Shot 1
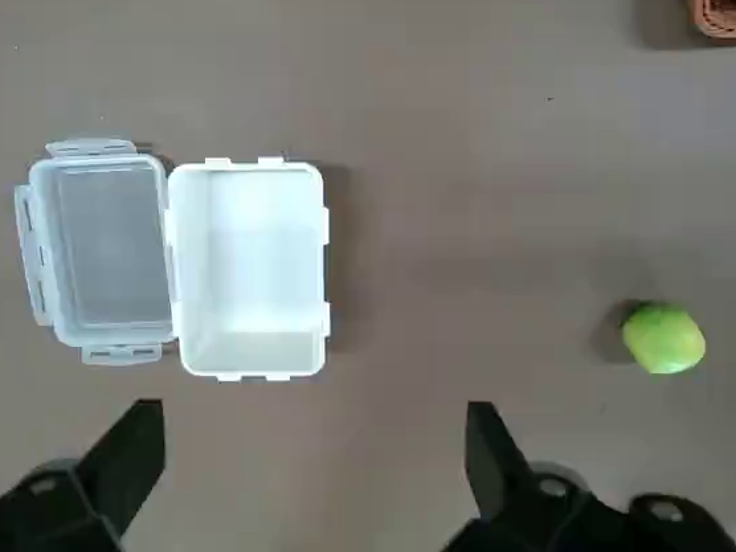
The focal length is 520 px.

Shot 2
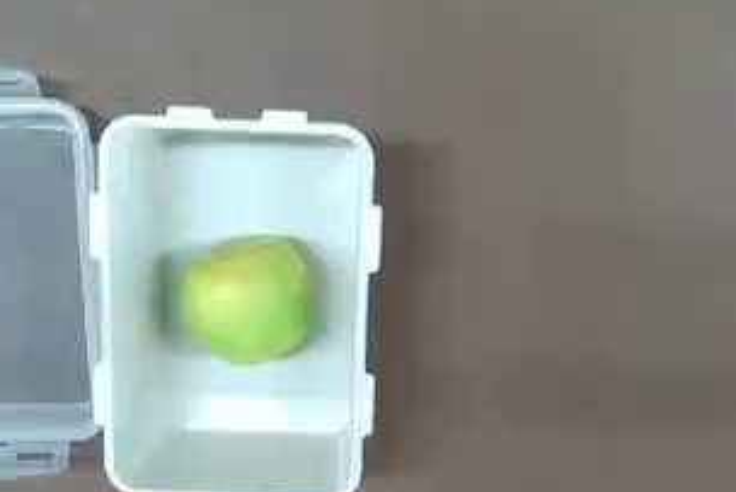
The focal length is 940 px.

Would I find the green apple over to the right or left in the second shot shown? left
